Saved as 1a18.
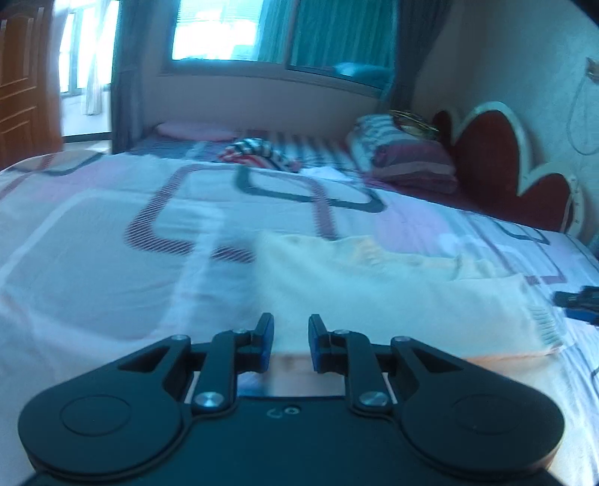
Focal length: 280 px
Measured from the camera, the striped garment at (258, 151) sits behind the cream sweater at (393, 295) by 630 millimetres.
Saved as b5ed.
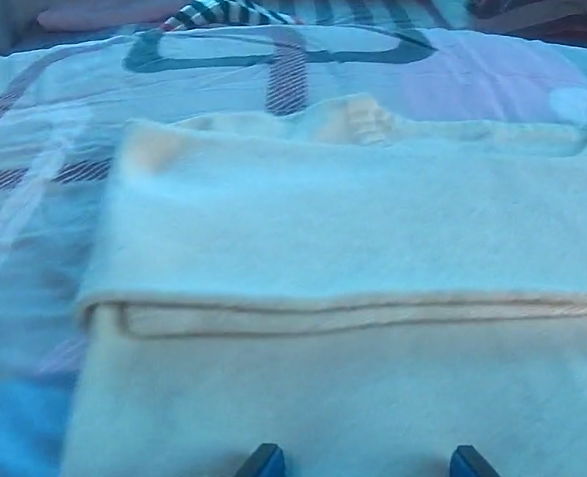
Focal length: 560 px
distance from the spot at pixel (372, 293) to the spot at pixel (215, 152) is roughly 138 millimetres
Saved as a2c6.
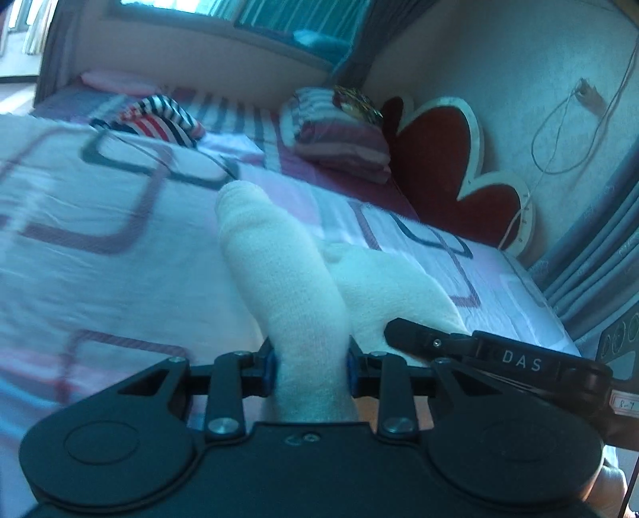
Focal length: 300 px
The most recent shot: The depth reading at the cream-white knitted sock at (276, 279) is 148 millimetres.
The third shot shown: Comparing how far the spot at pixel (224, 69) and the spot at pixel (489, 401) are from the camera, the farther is the spot at pixel (224, 69).
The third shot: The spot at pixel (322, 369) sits 124 millimetres from the camera.
